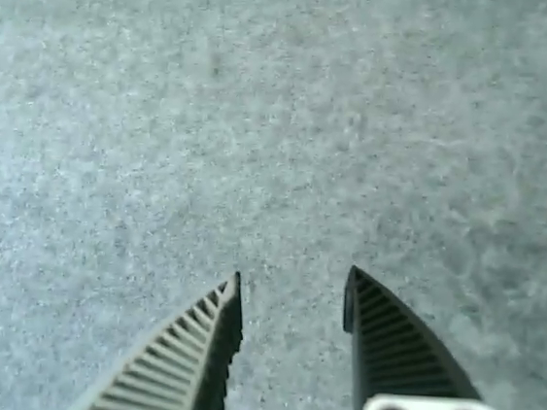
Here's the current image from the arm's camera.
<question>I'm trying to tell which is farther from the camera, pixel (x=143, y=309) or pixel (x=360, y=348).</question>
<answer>pixel (x=143, y=309)</answer>
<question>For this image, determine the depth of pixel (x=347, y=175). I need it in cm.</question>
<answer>21.7 centimeters</answer>
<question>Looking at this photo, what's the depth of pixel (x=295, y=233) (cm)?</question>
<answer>21.8 centimeters</answer>
